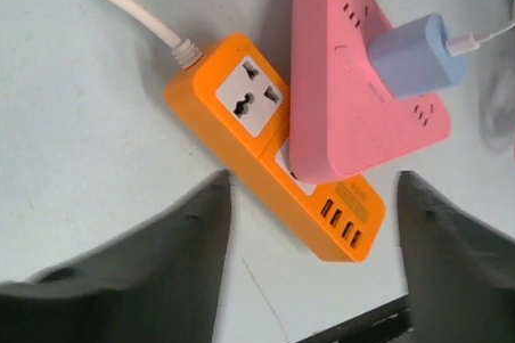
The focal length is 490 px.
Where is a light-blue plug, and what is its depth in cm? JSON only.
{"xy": [415, 55], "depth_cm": 27.7}
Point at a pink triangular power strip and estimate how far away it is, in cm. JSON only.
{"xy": [352, 87], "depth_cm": 28.1}
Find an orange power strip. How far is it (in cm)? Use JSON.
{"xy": [246, 100], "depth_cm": 27.1}
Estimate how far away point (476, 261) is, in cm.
8.0
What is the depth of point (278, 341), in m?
0.336
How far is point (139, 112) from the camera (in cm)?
27.5
